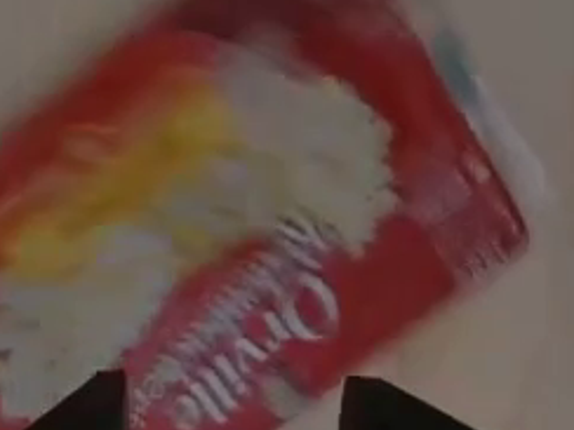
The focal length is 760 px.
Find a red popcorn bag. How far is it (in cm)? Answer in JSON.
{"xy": [231, 212], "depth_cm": 19.4}
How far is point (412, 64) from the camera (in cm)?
19.4
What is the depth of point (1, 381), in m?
0.195
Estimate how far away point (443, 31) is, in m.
0.195
